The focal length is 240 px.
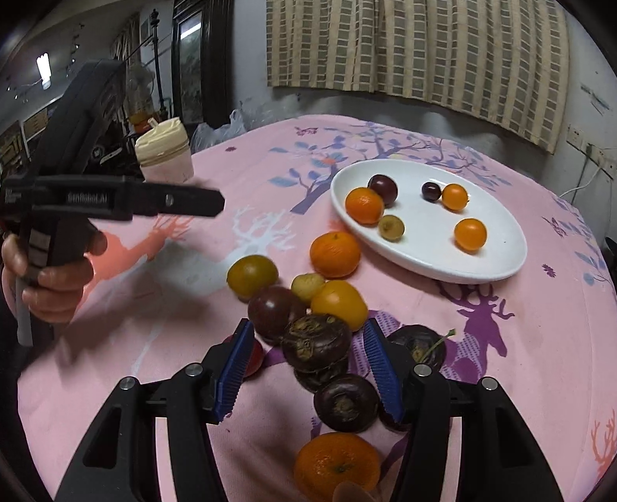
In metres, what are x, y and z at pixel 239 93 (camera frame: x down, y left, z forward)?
(-1.089, 0.476, 1.357)

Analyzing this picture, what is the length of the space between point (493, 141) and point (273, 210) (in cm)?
101.9

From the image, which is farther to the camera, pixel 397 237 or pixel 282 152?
pixel 282 152

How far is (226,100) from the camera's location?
131.8 centimetres

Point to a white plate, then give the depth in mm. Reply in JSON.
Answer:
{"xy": [496, 246], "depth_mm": 233}

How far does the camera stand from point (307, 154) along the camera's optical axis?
0.437 metres

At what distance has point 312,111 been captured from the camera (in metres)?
1.158

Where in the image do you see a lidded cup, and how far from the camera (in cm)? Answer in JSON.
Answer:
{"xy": [163, 156], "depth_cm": 26.4}

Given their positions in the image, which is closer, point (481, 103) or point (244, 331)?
point (244, 331)

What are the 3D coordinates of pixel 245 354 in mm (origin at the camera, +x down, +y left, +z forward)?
(46, 28, 98)

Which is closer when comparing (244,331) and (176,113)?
(244,331)

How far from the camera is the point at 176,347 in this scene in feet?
0.521

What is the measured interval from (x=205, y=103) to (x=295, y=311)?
1.635 metres

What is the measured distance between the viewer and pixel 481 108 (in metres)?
0.641

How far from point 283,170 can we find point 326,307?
0.942 ft

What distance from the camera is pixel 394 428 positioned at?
0.369 ft

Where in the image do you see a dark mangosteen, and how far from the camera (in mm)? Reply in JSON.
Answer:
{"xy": [315, 342], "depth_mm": 123}

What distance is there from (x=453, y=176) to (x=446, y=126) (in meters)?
0.745

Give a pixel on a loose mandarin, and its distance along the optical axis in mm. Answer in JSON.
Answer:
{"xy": [334, 254], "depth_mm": 198}

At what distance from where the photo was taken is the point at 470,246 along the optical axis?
0.214 metres

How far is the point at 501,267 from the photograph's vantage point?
0.651ft
